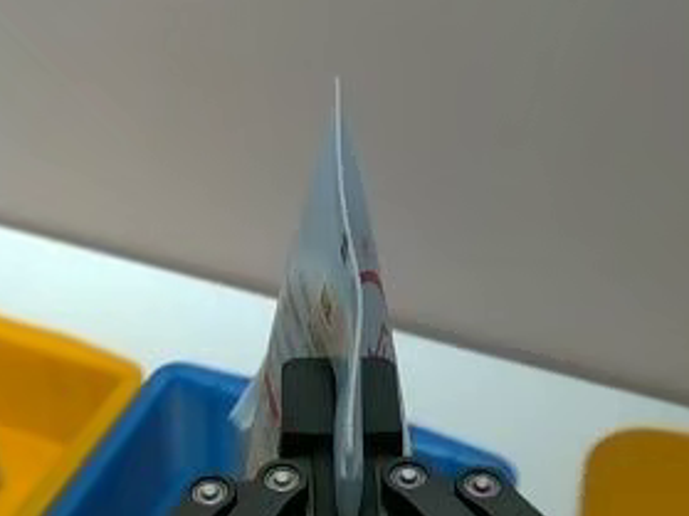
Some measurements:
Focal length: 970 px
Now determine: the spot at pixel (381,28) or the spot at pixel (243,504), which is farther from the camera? the spot at pixel (381,28)
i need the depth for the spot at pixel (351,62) 52.6 cm
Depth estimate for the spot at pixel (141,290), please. 63.4 cm
